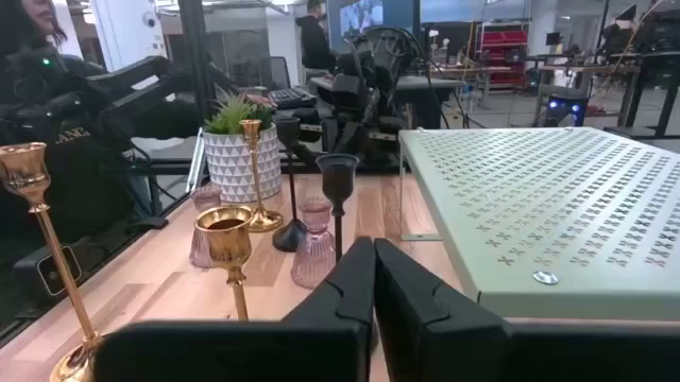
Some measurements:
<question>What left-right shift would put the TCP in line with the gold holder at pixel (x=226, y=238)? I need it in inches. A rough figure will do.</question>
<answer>3 to the left</answer>
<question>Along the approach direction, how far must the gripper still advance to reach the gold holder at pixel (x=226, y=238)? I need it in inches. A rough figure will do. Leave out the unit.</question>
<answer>3</answer>
